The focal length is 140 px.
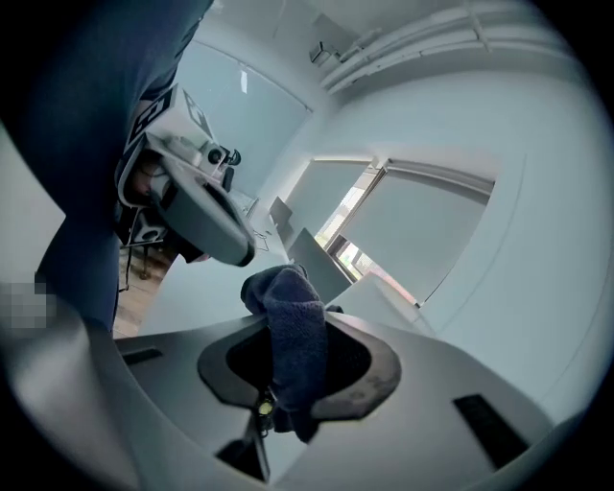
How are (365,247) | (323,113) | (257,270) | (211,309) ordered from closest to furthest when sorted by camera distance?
1. (211,309)
2. (257,270)
3. (365,247)
4. (323,113)

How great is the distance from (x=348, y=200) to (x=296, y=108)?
6.351 ft

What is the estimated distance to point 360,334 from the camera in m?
0.068

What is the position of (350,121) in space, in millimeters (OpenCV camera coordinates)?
(536, -1468, 1416)

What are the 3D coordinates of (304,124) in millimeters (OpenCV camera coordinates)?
(-28, -1890, 1942)

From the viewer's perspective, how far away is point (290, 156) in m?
2.134

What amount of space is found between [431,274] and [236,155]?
2.031m

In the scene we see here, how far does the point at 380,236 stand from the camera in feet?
2.636

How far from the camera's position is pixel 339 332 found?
75mm

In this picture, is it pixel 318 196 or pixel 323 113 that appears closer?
pixel 318 196

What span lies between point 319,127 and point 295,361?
2.771m

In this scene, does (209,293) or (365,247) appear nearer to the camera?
(209,293)

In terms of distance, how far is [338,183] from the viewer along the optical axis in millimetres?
1315

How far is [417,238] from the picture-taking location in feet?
2.012

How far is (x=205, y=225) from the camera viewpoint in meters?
0.080

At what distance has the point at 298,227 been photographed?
1.541 metres

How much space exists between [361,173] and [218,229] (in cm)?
128.6

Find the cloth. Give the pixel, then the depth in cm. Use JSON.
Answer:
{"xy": [292, 331], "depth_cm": 8.1}
